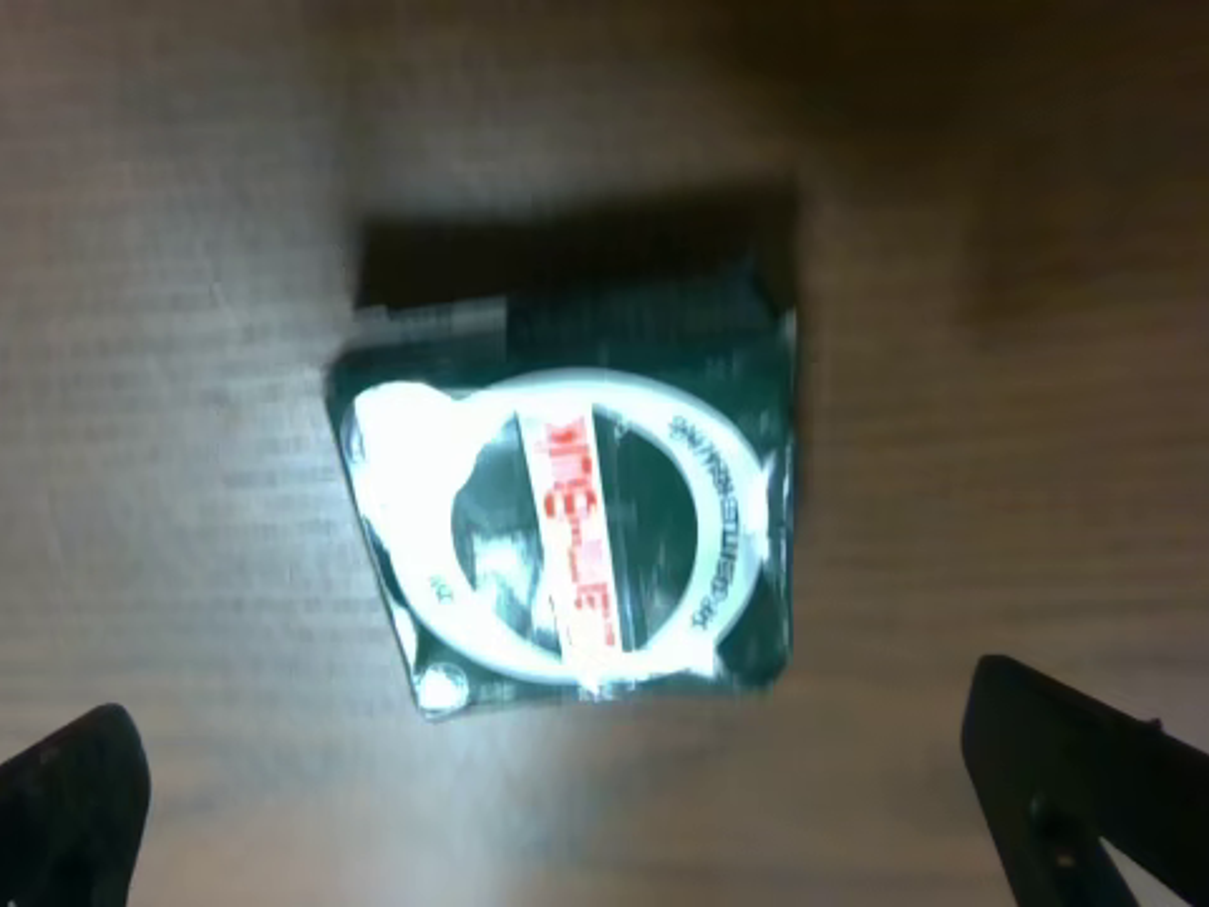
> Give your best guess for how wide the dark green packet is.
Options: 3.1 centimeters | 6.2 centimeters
6.2 centimeters
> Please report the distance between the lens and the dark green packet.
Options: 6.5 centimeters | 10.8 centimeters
10.8 centimeters
